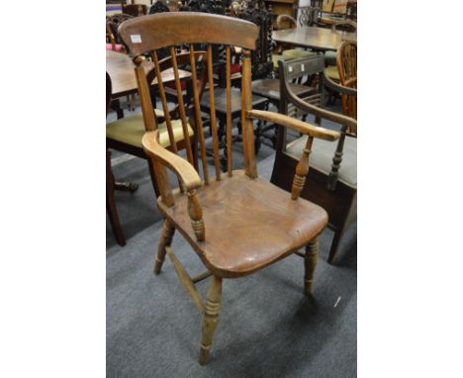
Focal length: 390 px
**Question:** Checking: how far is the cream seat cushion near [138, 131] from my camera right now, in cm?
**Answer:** The cream seat cushion near [138, 131] appears at a camera distance of 185.3 centimeters.

